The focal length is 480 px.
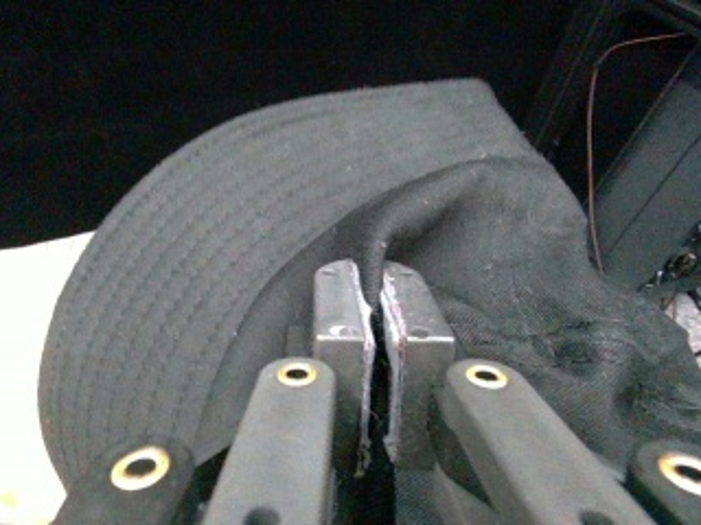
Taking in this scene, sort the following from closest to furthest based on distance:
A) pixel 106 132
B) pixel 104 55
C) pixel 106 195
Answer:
pixel 104 55 < pixel 106 132 < pixel 106 195

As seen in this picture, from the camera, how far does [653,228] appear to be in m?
1.299

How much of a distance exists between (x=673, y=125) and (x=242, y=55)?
1.020 metres

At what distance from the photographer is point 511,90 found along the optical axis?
4.411ft

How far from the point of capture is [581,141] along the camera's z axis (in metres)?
1.395

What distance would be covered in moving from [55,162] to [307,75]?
1.929ft

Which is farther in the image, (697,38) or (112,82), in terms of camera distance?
(697,38)

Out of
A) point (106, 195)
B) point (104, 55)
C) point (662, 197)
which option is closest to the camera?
point (104, 55)

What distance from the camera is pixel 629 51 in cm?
121.5

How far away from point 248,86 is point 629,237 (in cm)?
109.3

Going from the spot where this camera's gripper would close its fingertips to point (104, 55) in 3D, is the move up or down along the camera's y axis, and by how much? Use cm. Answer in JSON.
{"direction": "up", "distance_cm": 40.1}

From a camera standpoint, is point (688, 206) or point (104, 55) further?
point (688, 206)

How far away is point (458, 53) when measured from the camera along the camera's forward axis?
46.73 inches

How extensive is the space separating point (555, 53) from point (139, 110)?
1064 mm

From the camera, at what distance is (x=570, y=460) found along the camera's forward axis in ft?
0.182

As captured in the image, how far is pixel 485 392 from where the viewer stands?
0.219 feet

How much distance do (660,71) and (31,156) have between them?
1.436m

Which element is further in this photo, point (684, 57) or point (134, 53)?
point (684, 57)

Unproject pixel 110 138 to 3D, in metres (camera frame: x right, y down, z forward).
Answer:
(-0.523, -0.270, 0.997)

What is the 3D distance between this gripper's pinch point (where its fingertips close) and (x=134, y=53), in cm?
97.1

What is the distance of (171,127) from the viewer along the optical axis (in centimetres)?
103.7

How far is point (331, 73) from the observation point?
109.2 cm

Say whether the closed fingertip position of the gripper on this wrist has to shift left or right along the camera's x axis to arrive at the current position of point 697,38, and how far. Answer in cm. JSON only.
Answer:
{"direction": "right", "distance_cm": 72.6}

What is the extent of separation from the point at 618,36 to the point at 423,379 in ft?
4.737

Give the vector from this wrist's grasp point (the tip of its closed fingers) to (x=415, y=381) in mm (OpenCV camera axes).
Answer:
(10, 13, -34)

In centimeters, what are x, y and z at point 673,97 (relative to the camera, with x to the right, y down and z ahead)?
(75.3, -38.8, 116.7)

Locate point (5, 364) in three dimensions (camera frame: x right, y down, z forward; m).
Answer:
(-0.778, 0.230, 1.011)
